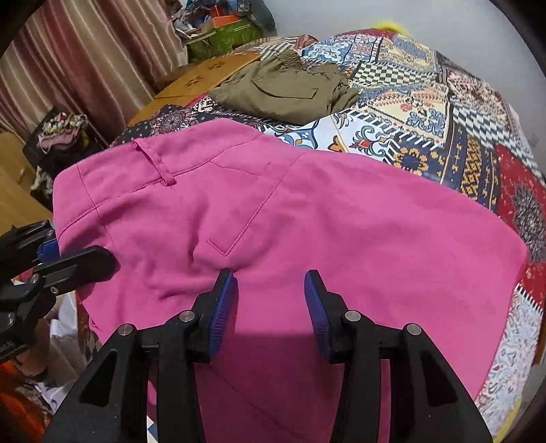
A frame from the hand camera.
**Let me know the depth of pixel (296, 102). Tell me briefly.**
Looks like 28.5 cm.

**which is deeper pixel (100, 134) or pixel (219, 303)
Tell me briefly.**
Pixel (100, 134).

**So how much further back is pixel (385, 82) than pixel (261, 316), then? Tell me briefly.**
By about 22.8 cm.

